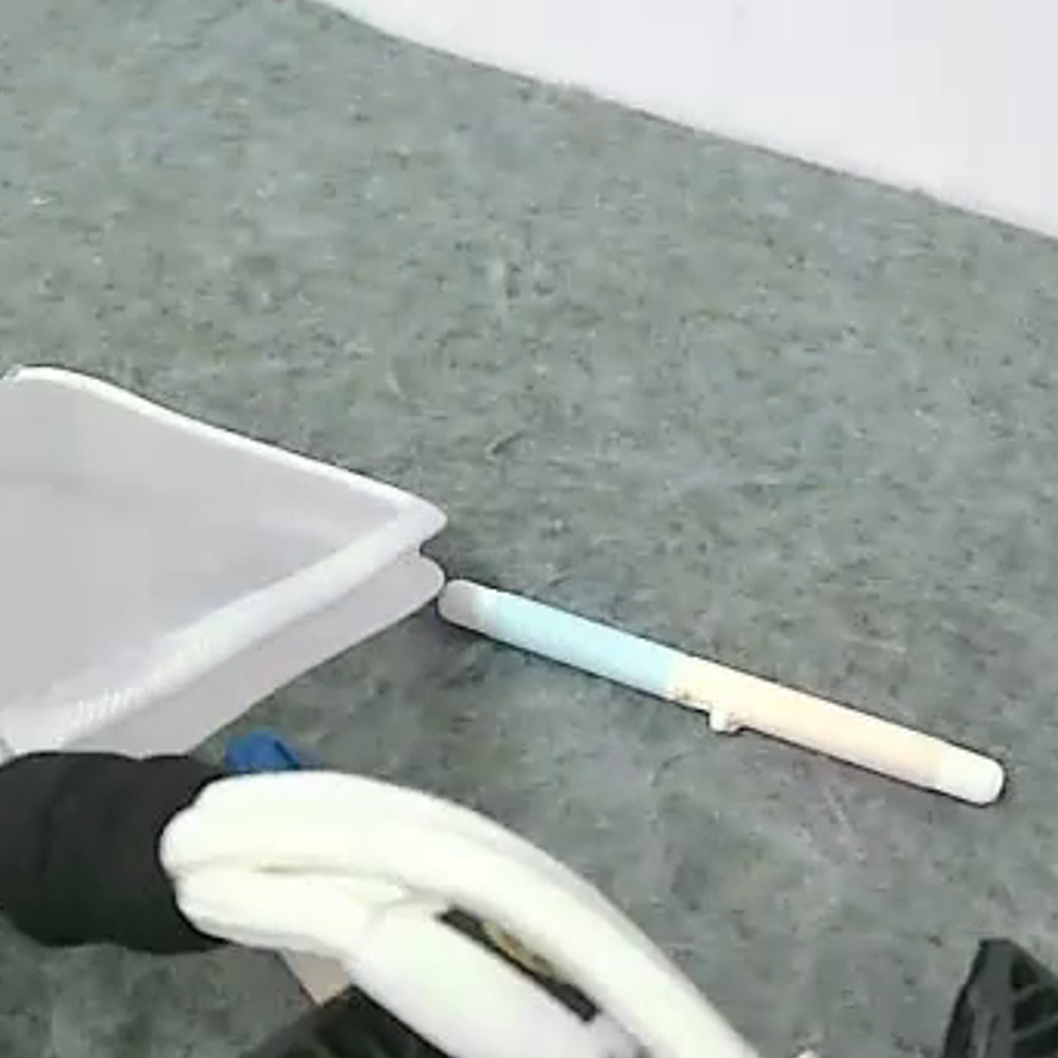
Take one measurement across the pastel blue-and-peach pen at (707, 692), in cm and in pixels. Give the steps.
Real size: about 15.0 cm
Opposite edges: (438, 601), (999, 792)
Apparent size = sqrt((999 - 438)^2 + (792 - 601)^2) = 593 px
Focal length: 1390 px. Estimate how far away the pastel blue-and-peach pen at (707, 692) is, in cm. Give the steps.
Distance from the camera = focal length * real size / apparent size = 1390 * 15.0 / 593 = 35.2 cm
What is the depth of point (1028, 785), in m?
0.35
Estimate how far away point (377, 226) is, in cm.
47.7
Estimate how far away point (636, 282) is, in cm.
46.6
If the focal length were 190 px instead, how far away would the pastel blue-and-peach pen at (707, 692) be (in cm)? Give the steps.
Distance from the camera = focal length * real size / apparent size = 190 * 15.0 / 593 = 4.8 cm
